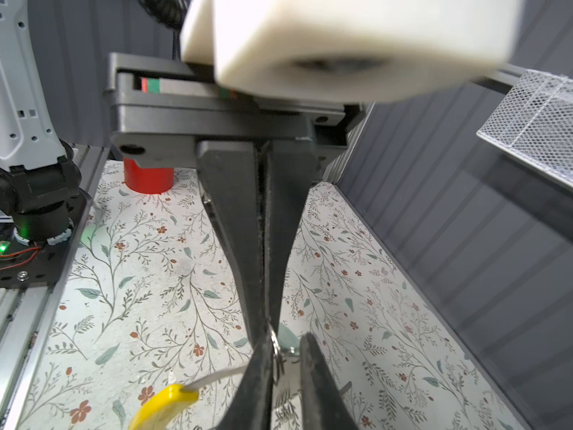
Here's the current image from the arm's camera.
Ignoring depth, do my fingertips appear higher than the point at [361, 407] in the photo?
yes
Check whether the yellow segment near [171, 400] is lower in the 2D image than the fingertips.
yes
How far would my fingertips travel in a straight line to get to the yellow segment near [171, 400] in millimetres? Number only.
53
